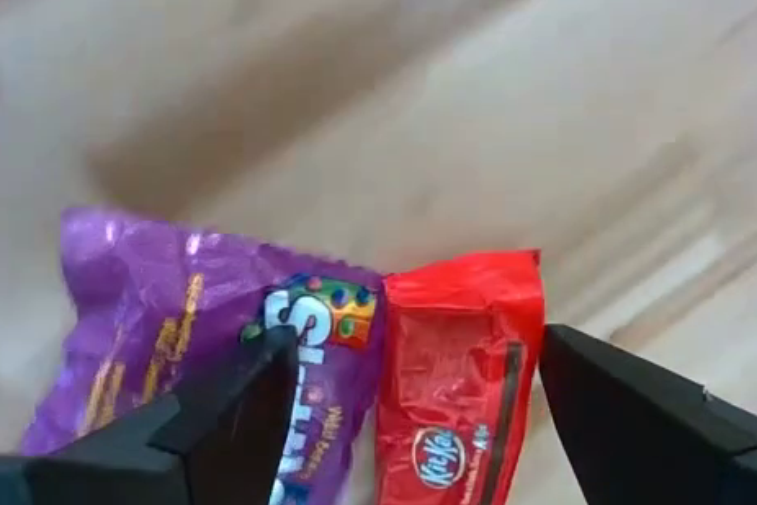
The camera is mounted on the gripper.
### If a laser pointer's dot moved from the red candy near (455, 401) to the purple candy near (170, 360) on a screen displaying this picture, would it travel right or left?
left

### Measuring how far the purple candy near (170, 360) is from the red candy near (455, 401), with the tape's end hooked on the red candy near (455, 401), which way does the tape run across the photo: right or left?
left

